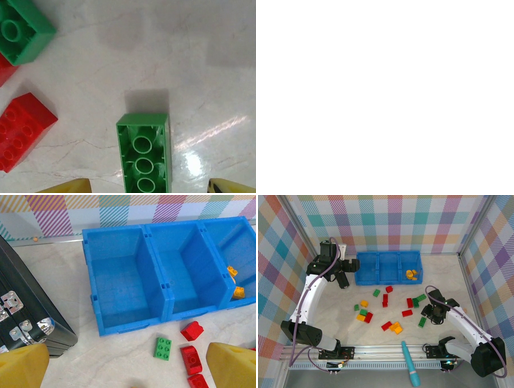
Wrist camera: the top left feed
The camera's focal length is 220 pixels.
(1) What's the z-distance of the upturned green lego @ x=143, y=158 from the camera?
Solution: around 16.0 cm
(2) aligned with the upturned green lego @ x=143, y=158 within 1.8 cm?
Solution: no
